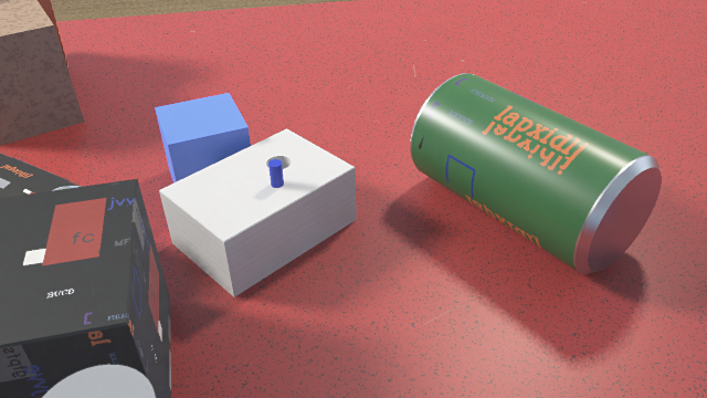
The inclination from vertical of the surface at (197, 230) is 0 degrees.
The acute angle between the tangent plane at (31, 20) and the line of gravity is 90 degrees.
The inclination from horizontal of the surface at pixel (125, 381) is 0 degrees.
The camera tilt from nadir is 53 degrees.
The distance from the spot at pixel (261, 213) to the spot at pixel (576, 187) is 15.0 centimeters.
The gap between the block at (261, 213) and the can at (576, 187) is 4.2 centimeters.
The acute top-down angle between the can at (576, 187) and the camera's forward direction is 38 degrees.
